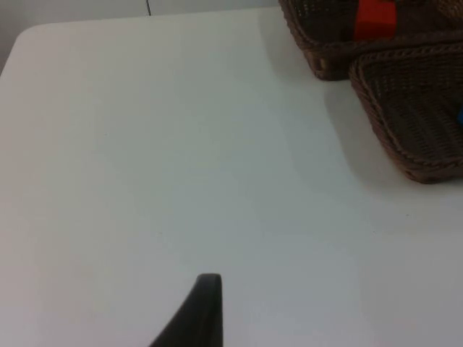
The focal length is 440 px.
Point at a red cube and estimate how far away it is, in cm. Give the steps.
Location: (376, 18)
Edges: (356, 20), (396, 20)
Apparent span = 396 - 356 = 40 px
Real span ≈ 5.1 cm
Depth = focal length * real span / apparent span = 440 * 5.1 / 40 = 56.1 cm
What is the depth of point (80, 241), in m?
0.465
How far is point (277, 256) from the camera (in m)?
0.445
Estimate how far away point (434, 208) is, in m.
0.475
